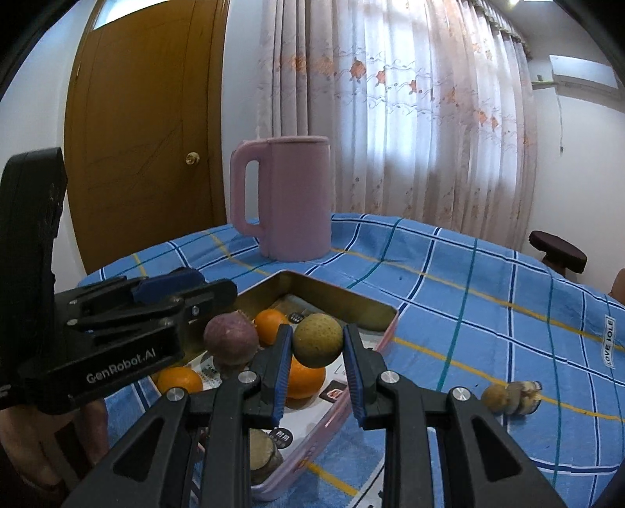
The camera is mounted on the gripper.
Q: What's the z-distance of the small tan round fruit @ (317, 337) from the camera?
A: ~4.3 inches
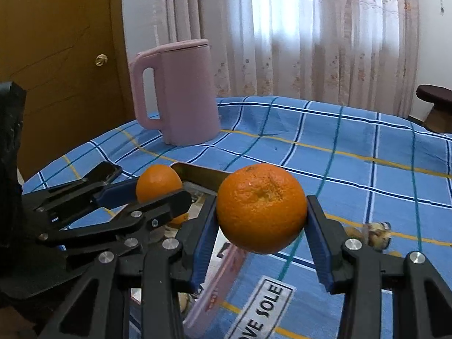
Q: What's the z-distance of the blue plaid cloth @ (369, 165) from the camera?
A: ~14.2 inches
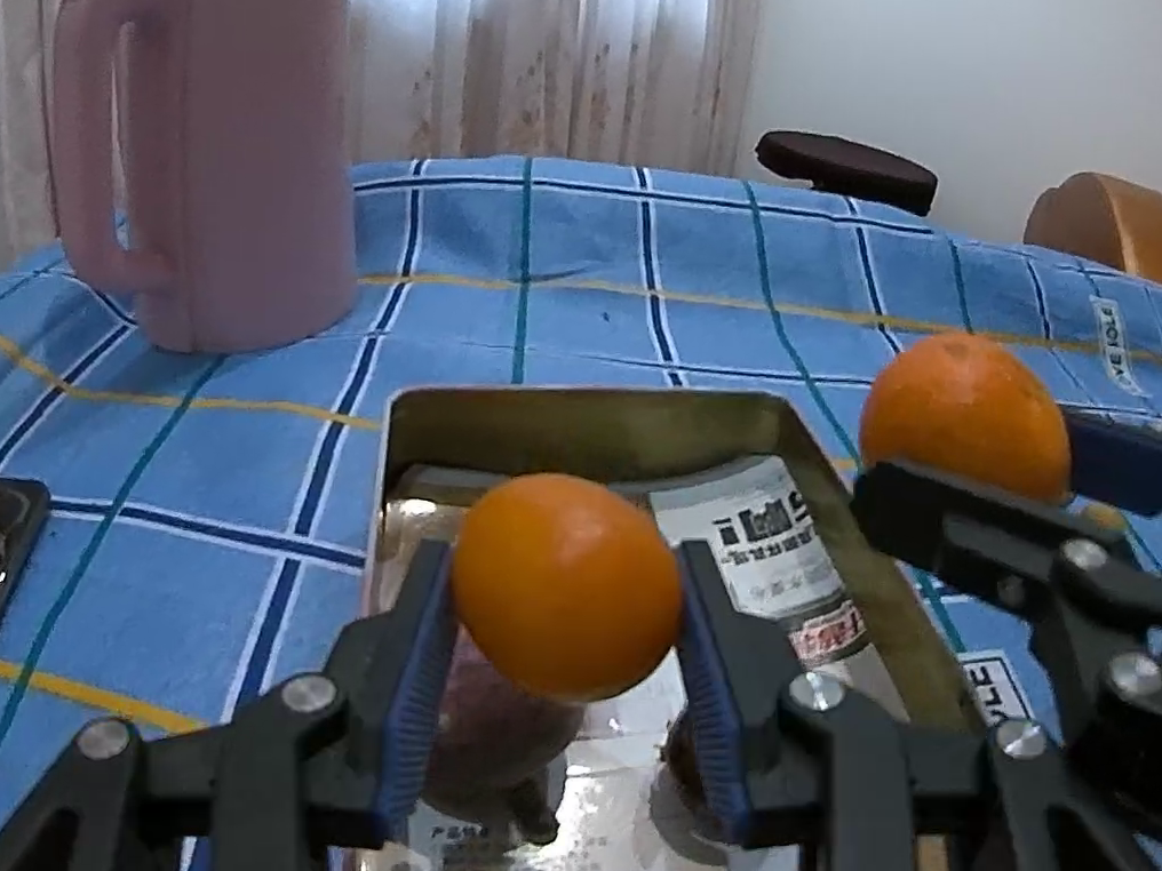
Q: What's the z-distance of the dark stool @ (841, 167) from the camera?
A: ~76.5 inches
